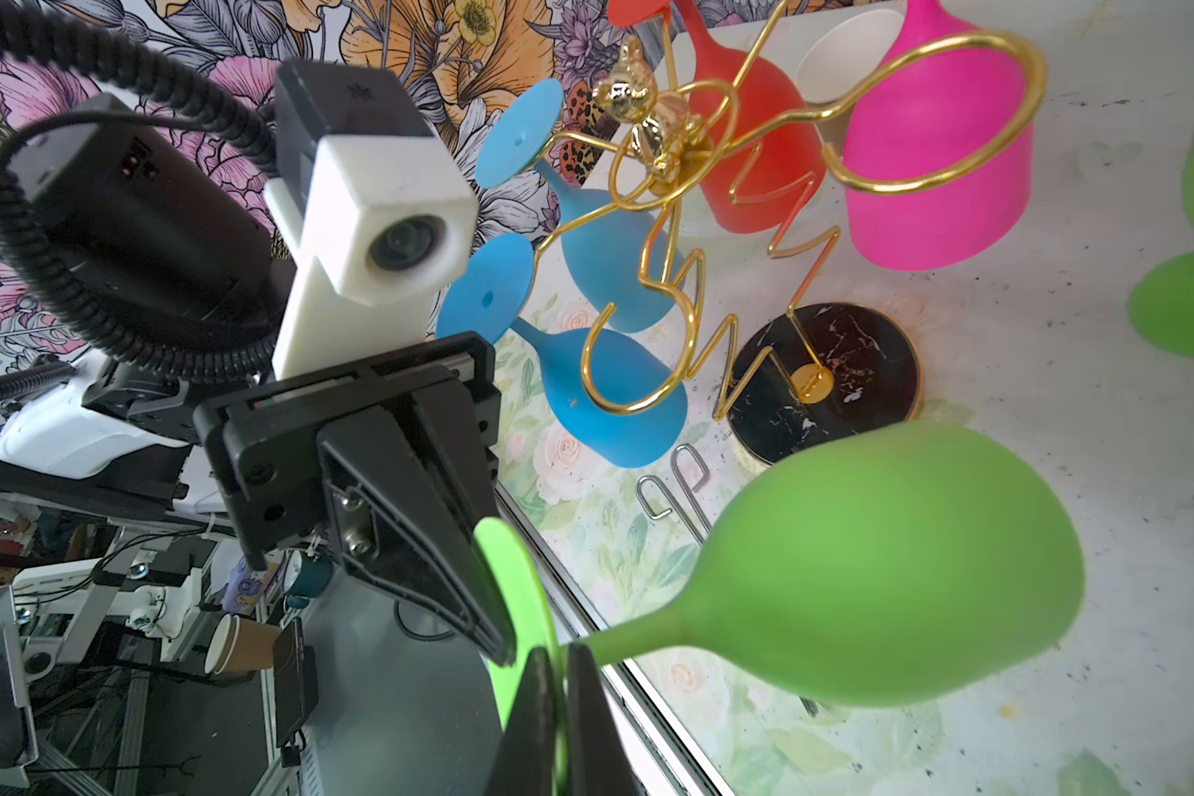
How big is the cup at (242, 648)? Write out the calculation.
Physical size ≈ 10.5 cm
Edges: (211, 641), (272, 656)
Apparent size = √((272 - 211)² + (656 - 641)²) = 63 px
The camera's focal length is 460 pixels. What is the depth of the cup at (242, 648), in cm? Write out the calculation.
Distance from the camera = focal length · physical size / apparent size = 460 · 10.5 / 63 = 76.7 cm
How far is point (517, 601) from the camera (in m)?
0.112
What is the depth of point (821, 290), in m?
0.453
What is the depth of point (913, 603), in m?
0.122
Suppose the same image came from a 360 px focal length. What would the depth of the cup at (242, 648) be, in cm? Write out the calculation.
Distance from the camera = focal length · physical size / apparent size = 360 · 10.5 / 63 = 60.0 cm
